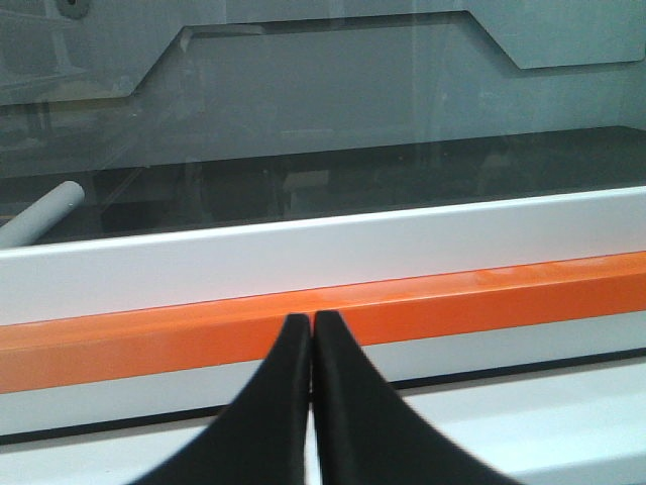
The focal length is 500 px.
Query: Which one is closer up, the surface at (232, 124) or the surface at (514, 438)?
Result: surface at (514, 438)
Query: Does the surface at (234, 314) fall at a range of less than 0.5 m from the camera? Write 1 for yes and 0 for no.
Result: 1
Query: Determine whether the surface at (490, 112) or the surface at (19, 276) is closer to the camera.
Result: surface at (19, 276)
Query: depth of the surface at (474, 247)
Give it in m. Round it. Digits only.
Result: 0.26
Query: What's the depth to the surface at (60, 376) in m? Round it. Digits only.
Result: 0.23
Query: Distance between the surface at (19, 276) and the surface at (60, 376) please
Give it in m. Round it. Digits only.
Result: 0.05
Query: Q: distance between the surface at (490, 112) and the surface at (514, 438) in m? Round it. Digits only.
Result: 0.80
